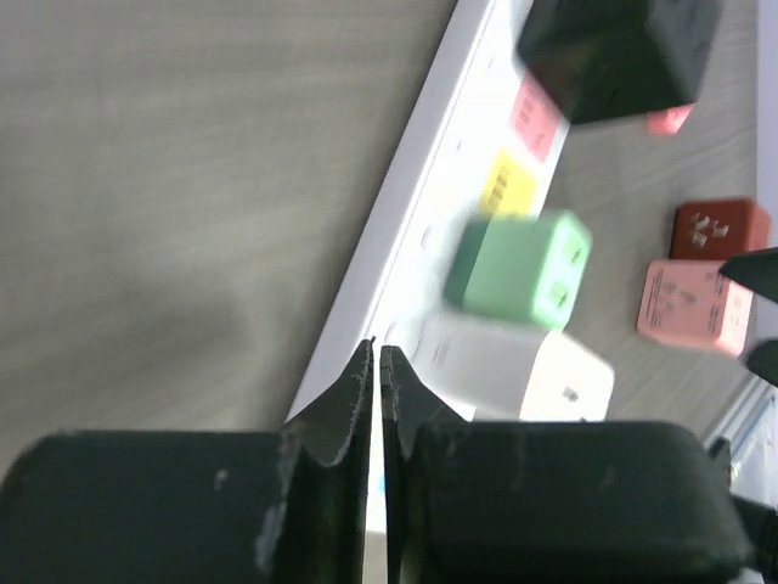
Query: What's the sideways correction so the jaws line up with the white plug seen at (523, 371)? Answer in m.
Result: right: 0.046
Query: What's the sideways correction so the jaws line up with the red plug seen at (720, 229)? Answer in m.
Result: right: 0.270
Query: What's the sideways correction so the jaws line up with the green plug seen at (523, 268)? Answer in m.
Result: right: 0.052
Query: What's the sideways correction so the jaws line up with the strip seen at (413, 231)? Answer in m.
Result: right: 0.013
Query: What's the sideways correction so the jaws line up with the black plug seen at (614, 55)? Answer in m.
Result: right: 0.097
Query: From the camera, how far is the black plug seen at (614, 55)? Answer in m. Digits only.
Result: 0.194
